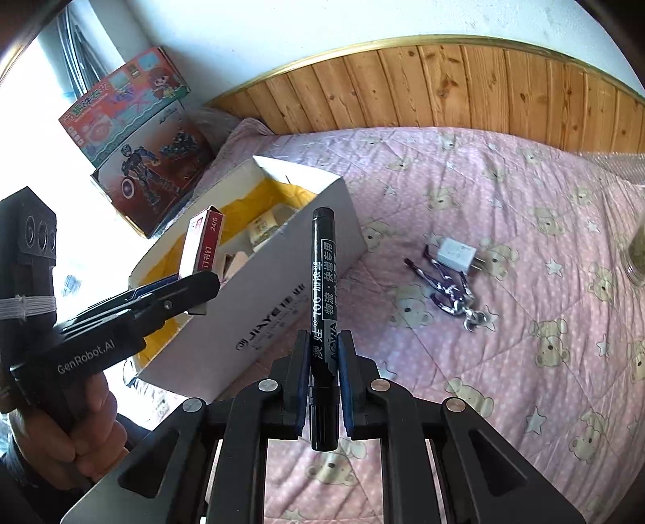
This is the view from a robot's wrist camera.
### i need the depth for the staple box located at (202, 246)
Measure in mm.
~144 mm

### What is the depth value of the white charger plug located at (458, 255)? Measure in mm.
~254 mm

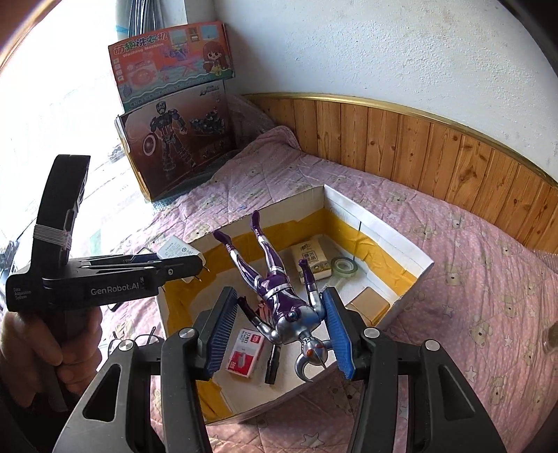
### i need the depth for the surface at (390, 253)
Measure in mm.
~276 mm

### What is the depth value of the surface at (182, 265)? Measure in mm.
~167 mm

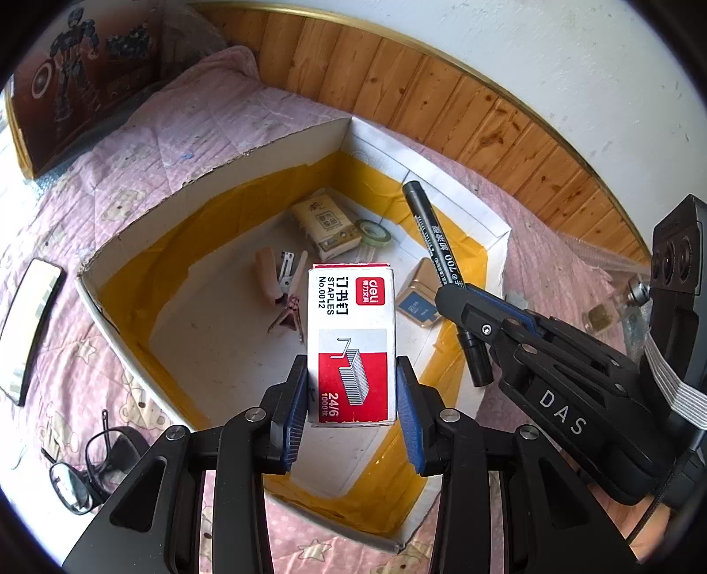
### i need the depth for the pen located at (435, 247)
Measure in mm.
~152 mm

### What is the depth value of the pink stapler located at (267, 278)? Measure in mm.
~244 mm

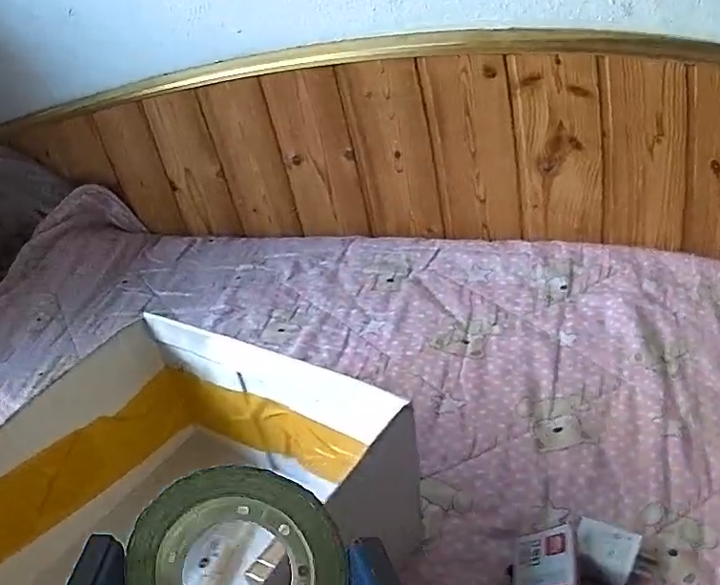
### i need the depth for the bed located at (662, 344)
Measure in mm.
~467 mm

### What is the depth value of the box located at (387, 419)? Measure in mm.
~279 mm

